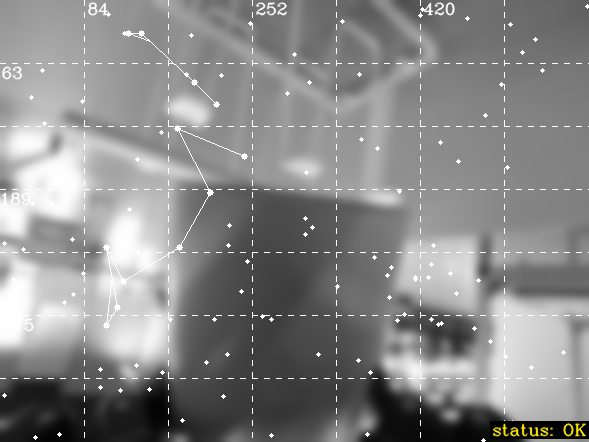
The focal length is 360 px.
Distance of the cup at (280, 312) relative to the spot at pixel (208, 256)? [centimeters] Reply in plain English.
Straight-line distance, the spot at pixel (208, 256) to the cup at (280, 312): 2.3 cm.
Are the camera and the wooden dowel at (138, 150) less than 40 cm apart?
yes
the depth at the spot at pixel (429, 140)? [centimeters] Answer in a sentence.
From the lens, the spot at pixel (429, 140) is about 47.0 cm away.
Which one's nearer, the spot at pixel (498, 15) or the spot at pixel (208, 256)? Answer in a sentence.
Of the spot at pixel (498, 15) and the spot at pixel (208, 256), the one in front from the camera's view is the spot at pixel (208, 256).
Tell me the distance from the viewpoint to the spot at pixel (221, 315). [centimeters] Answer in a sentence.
The spot at pixel (221, 315) lies at roughly 9.2 cm from the camera.
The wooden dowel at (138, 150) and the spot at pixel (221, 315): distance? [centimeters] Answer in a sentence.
Taking depth into account, the wooden dowel at (138, 150) and the spot at pixel (221, 315) are 15.7 cm apart.
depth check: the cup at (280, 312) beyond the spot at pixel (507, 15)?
no
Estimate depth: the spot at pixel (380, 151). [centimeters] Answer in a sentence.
Relative to the camera, the spot at pixel (380, 151) sits at a depth of 33.2 cm.
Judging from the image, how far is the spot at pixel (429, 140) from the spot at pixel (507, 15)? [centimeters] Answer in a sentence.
distance from the spot at pixel (429, 140) to the spot at pixel (507, 15) is roughly 20.0 cm
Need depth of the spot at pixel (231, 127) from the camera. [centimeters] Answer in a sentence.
The distance from the camera to the spot at pixel (231, 127) is 51.6 cm.
